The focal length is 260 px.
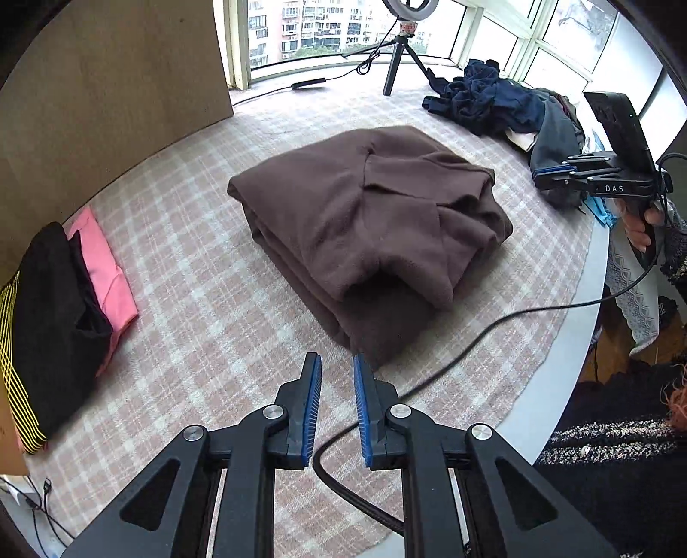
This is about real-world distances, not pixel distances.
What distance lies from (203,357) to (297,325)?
0.086 m

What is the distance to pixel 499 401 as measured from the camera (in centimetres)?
19.6

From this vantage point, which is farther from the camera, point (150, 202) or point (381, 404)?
point (150, 202)

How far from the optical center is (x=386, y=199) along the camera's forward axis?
7.47 inches

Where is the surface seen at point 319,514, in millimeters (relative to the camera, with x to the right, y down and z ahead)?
(-16, 174, 151)

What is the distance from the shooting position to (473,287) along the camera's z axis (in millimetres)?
246

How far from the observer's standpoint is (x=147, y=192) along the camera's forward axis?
26.7 centimetres

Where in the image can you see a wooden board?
(107, 99)

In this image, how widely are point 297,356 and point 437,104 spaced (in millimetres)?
503

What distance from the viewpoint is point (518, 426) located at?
0.610ft

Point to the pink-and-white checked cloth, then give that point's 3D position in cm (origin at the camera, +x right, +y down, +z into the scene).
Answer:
[206,326], at (-11.6, 3.1, 20.6)

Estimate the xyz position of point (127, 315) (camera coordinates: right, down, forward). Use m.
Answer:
(-0.207, 0.024, 0.194)

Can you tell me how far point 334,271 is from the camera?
0.167 meters

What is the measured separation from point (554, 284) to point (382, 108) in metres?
0.405

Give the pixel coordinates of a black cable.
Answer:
[472, 344]

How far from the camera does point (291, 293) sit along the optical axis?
22.7cm

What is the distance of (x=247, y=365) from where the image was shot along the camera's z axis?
0.197 m

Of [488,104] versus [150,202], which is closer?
[150,202]

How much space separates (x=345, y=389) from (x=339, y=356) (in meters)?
0.027

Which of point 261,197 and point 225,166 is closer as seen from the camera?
point 261,197
